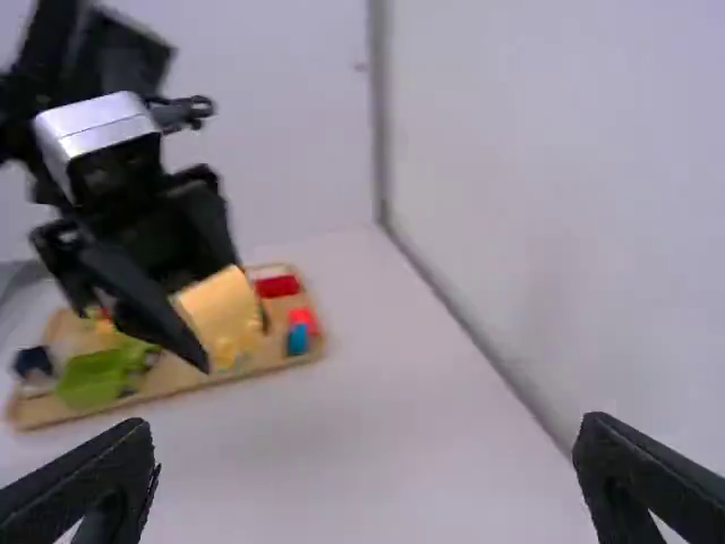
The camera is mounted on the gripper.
How far is the held yellow block located at (x=218, y=308) to the spot at pixel (x=179, y=325)? Tell me briefly.
About 0.021 m.
Distance of the held yellow block located at (x=218, y=308) from the lens? Tell me briefly.
I'd estimate 0.216 m.
Need the closer of the spot at pixel (x=179, y=325) and the spot at pixel (x=338, y=445) to the camera. Tell me briefly.
Pretty sure it's the spot at pixel (x=179, y=325).
distance from camera to the spot at pixel (x=452, y=458)? Tell me briefly.
Close to 0.442 m.
What's the z-distance of the spot at pixel (x=196, y=358) from the camera? Tell me briefly.
Close to 0.218 m.
